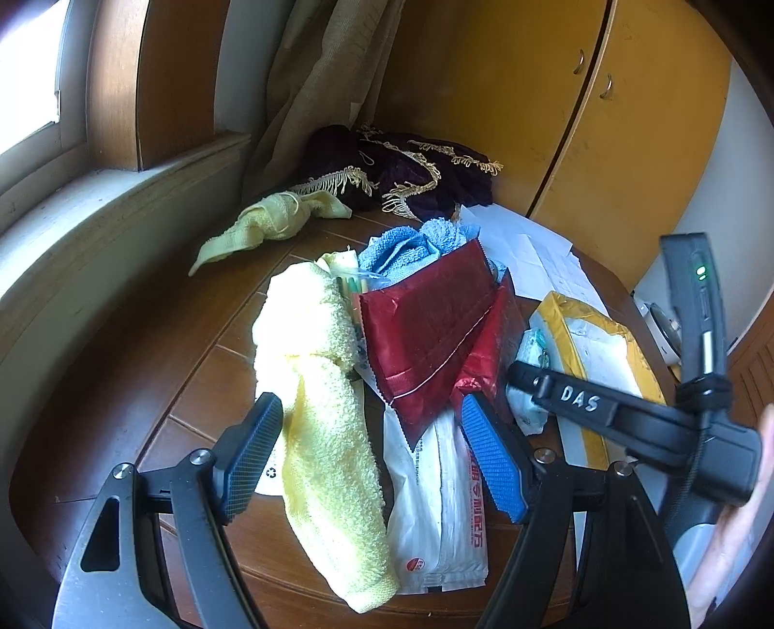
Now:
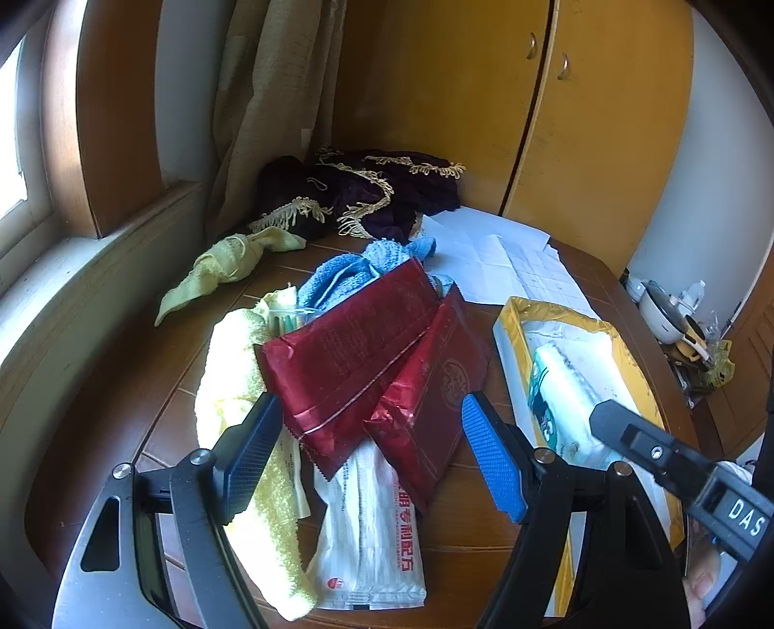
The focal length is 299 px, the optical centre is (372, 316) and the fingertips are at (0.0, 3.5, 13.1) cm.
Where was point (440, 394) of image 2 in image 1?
[504, 370]
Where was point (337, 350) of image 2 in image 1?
[430, 313]
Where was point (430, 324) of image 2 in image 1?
[493, 303]
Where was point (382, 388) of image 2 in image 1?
[461, 358]
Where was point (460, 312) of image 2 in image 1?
[513, 297]
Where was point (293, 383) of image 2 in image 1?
[393, 341]
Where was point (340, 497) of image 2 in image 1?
[414, 470]
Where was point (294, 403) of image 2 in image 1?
[390, 363]
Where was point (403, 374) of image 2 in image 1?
[480, 346]
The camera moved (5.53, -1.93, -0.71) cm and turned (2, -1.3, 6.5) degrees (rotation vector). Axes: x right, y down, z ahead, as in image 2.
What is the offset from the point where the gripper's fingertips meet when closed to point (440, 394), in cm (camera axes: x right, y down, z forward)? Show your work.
Same point in image 1: (504, 370)
Lens distortion: too large to triangulate
Depth by eye ≈ 18.8 cm
Right of the camera ≈ 4.4 cm
Down from the camera ≈ 5.1 cm
Offset = (right, down, depth) - fingertips = (4.4, 5.1, 18.8) - (0.0, 3.5, 13.1) = (4.4, 1.6, 5.7) cm
Between the fingers? no
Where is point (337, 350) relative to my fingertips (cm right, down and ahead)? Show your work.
Same point in image 1: (430, 313)
Lens distortion: small
Without the rotation = (430, 313) rotated by (-2, 1.3, -6.5) degrees = (437, 316)
Disparity in x = 437 - 337 = 100 px
Pixels from centre = 437 - 372 = 65 px
Depth = (focal length * move right - pixels from centre * move ahead) / disparity = (299 * 5.53 - 65 * (-0.71)) / 100 = (1653.47 - (-46.15)) / 100 = 1699.62 / 100 = 17.0 cm
Right of the camera = (x - centre x) * depth / focal length = (337 - 372) * 17.0 / 299 = -2.0 cm
Down from the camera = (y - centre y) * depth / focal length = (350 - 316) * 17.0 / 299 = 1.9 cm
Offset = (right, down, depth) - fingertips = (-2.0, 1.9, 17.0) - (0.0, 3.5, 13.1) = (-2.0, -1.6, 3.9) cm
Between the fingers? no
